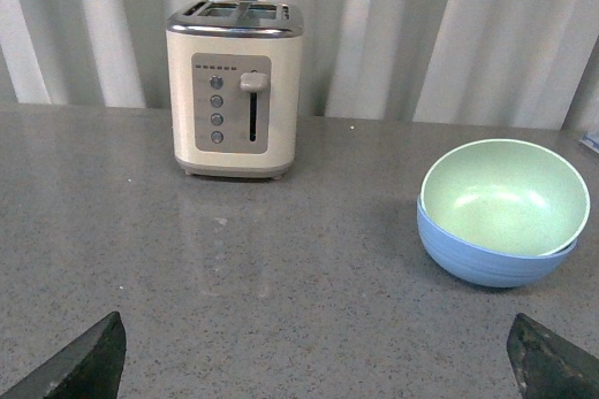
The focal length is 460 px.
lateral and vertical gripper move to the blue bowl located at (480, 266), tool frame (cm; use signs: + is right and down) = 16, 14
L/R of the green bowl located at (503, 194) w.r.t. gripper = right
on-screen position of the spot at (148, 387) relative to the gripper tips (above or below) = below
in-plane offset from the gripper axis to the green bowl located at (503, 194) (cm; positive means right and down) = 22, 12
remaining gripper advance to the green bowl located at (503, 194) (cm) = 33
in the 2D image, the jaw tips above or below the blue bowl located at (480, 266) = below
